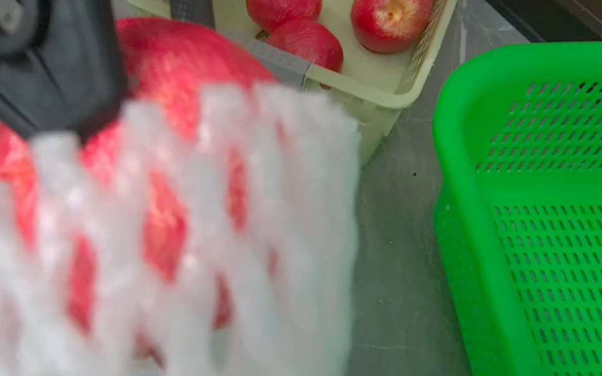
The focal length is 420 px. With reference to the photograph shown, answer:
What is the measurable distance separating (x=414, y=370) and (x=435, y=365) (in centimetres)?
1.3

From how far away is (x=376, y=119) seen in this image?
28.2 centimetres

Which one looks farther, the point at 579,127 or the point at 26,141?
the point at 579,127

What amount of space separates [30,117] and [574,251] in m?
0.349

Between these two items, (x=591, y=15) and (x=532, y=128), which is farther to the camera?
(x=591, y=15)

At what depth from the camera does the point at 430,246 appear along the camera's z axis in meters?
0.311

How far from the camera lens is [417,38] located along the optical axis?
0.376 metres

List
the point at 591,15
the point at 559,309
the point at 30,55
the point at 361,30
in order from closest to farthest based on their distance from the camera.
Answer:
the point at 30,55 → the point at 559,309 → the point at 361,30 → the point at 591,15

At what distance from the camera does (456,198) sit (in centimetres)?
21.3

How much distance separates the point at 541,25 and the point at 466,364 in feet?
0.983

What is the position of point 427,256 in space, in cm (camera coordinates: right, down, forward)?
(8.4, 4.5, 30.6)

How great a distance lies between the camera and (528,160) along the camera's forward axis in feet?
1.051

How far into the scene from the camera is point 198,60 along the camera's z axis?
2.92 inches

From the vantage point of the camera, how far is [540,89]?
279mm

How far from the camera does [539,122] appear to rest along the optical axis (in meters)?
0.298

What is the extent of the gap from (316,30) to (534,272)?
0.709ft

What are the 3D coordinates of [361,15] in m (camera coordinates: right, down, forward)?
(0.046, -0.132, 0.365)

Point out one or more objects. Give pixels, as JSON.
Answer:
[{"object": "net", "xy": [150, 355]}, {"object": "apple", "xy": [164, 57]}]
